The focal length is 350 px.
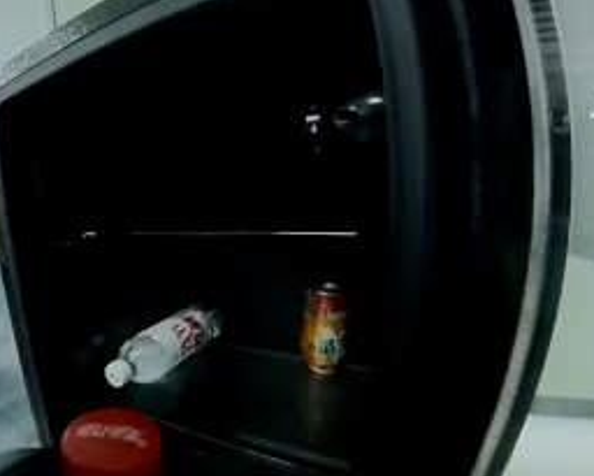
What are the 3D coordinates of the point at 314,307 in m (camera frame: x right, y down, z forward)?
(0.024, 0.084, 0.457)

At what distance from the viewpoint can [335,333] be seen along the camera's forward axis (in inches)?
17.71

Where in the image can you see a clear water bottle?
(165, 347)

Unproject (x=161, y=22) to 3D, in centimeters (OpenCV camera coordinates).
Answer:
(-6.8, -13.3, 19.1)

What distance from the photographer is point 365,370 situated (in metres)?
0.484

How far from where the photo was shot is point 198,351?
519 millimetres

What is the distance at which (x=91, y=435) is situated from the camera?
0.256 ft

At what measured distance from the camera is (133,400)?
1.230ft

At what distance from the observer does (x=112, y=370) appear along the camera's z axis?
13.97 inches

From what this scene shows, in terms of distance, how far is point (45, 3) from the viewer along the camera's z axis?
79.9 centimetres

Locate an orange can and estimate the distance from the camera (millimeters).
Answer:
(323, 328), 449 millimeters

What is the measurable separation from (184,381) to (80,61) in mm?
397

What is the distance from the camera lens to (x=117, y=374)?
354mm
